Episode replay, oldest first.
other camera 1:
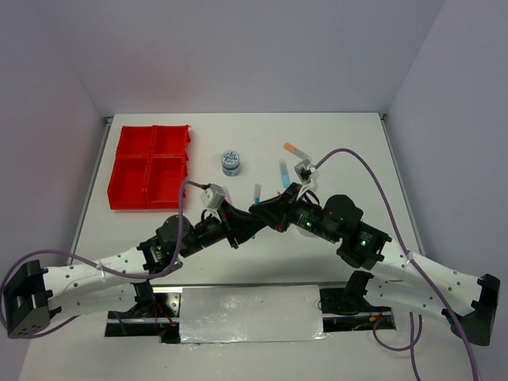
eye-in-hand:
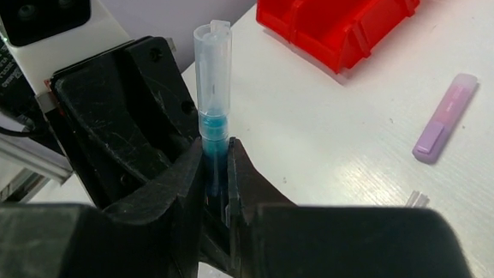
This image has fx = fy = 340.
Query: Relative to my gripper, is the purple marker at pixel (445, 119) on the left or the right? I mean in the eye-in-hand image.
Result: right
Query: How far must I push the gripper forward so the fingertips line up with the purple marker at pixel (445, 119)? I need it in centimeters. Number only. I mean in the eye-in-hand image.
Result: 14.9
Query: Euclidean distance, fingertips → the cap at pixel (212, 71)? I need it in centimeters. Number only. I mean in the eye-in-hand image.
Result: 5.0
